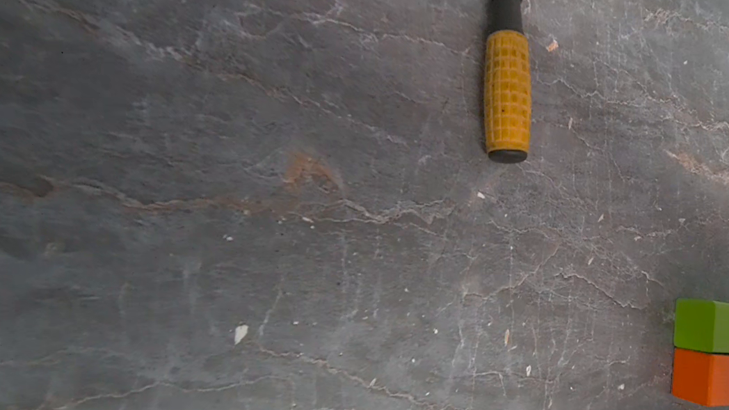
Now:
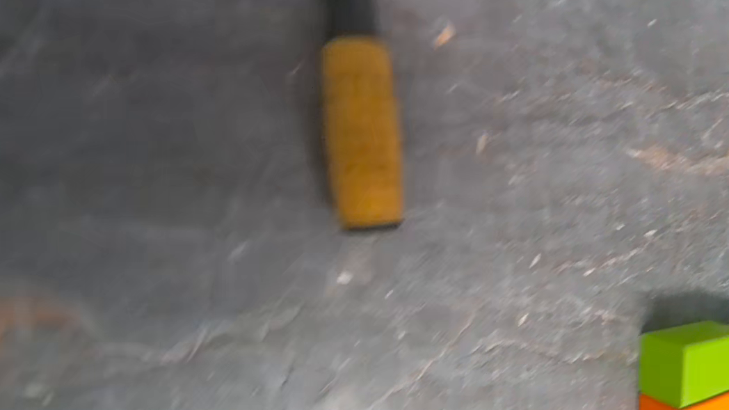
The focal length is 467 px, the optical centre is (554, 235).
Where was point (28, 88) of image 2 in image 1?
[334, 32]
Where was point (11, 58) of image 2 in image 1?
[329, 14]
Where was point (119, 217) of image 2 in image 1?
[364, 120]
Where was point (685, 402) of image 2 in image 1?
[715, 349]
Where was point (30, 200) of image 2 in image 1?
[324, 98]
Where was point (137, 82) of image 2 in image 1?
[385, 40]
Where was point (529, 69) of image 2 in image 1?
[603, 78]
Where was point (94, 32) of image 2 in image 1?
[369, 7]
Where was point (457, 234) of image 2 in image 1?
[551, 184]
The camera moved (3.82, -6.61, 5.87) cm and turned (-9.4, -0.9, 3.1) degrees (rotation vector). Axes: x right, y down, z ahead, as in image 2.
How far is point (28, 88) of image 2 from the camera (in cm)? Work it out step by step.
Match in image 1: (334, 32)
Lens distortion: small, but non-square pixels can throw off triangulation
Estimated depth ≈ 11.3 cm
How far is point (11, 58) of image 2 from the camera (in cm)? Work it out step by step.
Match in image 1: (329, 14)
Lens distortion: small, but non-square pixels can throw off triangulation
Estimated depth ≈ 11.1 cm
